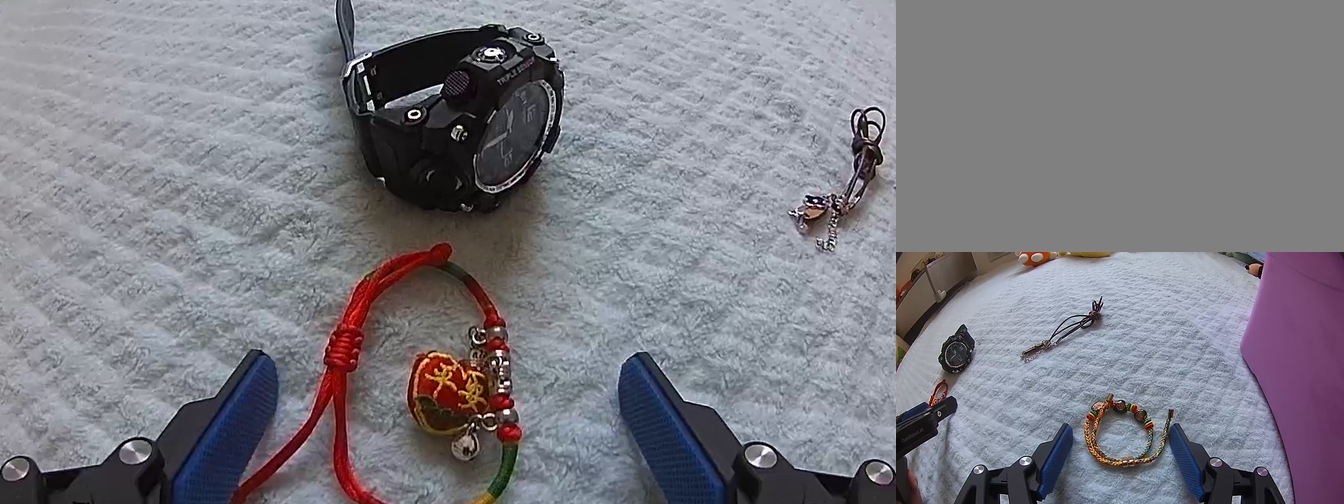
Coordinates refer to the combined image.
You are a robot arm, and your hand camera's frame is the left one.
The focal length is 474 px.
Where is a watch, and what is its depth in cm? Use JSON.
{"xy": [472, 122], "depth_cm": 12.2}
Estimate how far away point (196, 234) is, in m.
0.137
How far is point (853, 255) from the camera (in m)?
0.142
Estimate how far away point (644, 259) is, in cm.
13.9
